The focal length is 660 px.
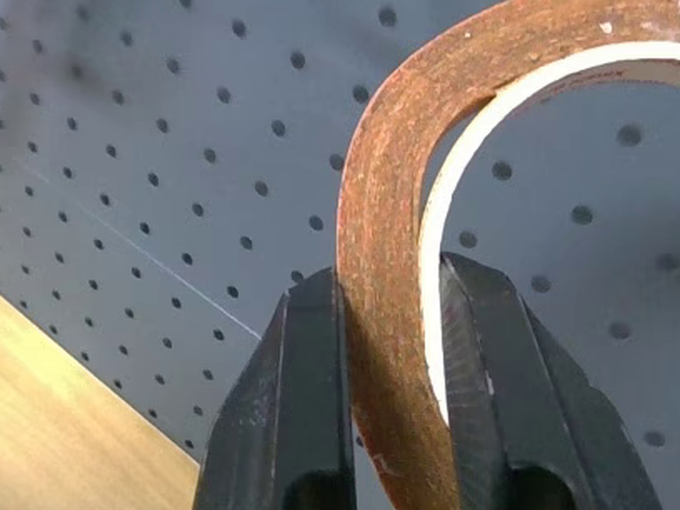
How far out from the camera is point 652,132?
163 mm

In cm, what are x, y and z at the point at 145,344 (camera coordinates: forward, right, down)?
(30.7, -9.0, 4.1)

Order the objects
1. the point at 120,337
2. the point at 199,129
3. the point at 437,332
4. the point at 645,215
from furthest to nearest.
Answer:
the point at 120,337 > the point at 199,129 > the point at 645,215 > the point at 437,332

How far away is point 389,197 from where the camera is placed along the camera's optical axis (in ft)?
0.323

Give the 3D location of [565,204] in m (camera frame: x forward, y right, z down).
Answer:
(0.181, 0.062, -0.014)

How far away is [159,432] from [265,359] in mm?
280

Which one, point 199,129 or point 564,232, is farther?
point 199,129

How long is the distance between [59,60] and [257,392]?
0.237 meters

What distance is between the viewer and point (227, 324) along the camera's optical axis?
10.68 inches

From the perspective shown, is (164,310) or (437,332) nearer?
(437,332)

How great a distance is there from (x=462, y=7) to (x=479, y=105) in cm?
8.5

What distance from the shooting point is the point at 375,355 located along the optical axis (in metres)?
0.092

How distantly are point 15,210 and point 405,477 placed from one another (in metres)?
0.290

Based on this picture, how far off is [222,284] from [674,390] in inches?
6.42

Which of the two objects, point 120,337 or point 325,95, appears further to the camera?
point 120,337

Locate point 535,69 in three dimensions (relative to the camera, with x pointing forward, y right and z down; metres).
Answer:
(0.101, 0.030, -0.029)

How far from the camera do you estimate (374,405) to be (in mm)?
91

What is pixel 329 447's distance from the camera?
65mm

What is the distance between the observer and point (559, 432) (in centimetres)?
6.6

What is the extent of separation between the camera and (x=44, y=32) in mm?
261

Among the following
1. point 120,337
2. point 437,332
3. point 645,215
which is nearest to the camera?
point 437,332

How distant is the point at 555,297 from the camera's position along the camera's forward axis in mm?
193

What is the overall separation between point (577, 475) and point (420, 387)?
0.030m
